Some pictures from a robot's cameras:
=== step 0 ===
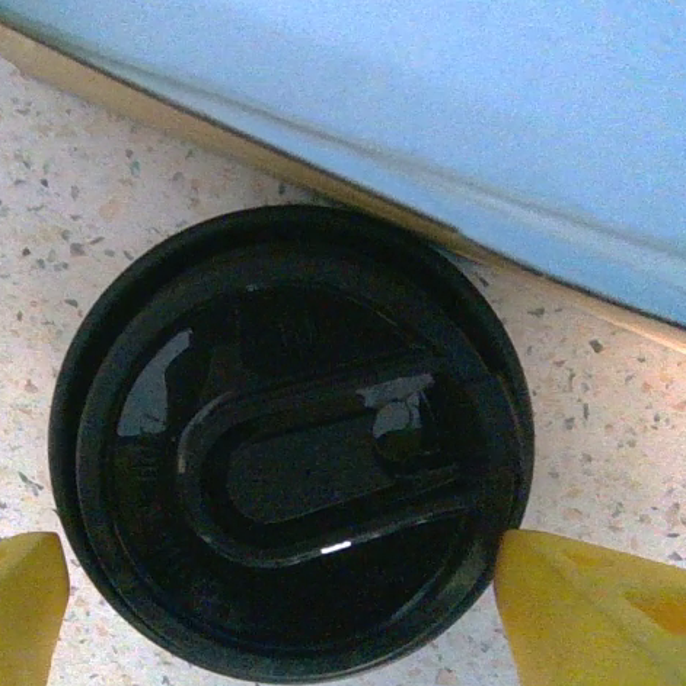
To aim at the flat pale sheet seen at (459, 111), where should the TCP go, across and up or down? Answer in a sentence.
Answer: The alignment correction needed for the flat pale sheet seen at (459, 111) in the end effector's frame is 0.027 metres to the right and 0.067 metres up.
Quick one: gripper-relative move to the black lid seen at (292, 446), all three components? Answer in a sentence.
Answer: For the jaws to reach the black lid seen at (292, 446), they need to travel 0.002 metres to the right, 0.018 metres up and 0.008 metres forward.
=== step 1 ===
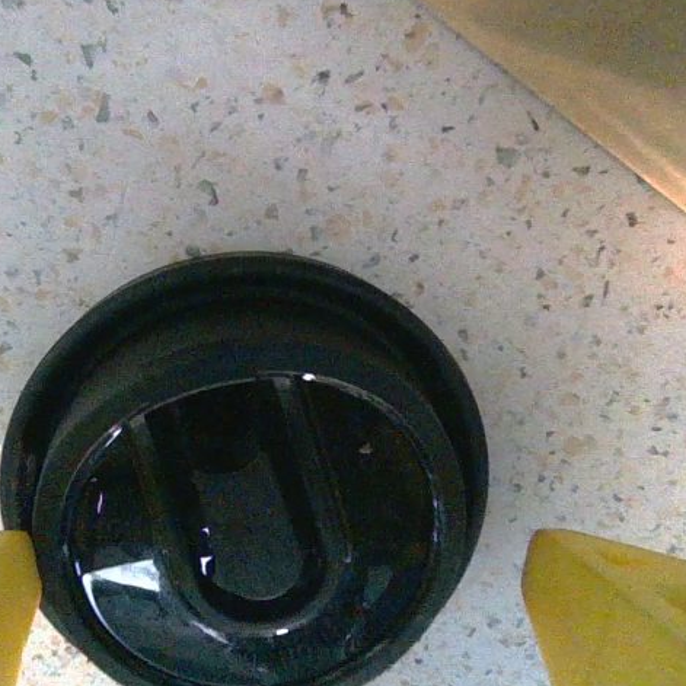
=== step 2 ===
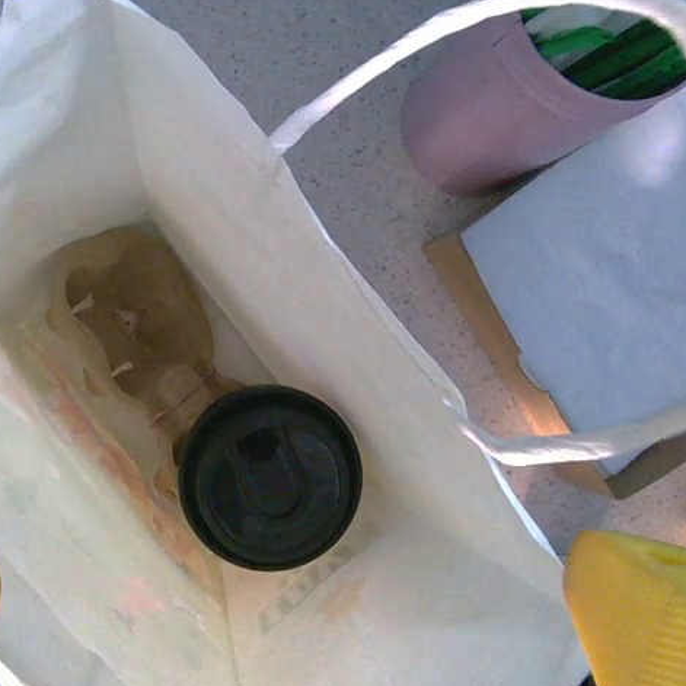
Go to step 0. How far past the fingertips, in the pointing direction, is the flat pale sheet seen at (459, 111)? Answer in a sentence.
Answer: Looking down the gripper's axis, the fingertips are behind the flat pale sheet seen at (459, 111) by 0.024 metres.
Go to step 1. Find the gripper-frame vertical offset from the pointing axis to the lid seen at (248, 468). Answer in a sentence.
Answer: The up/down offset of the lid seen at (248, 468) from the tool axis, in the gripper frame, is 0.015 metres up.
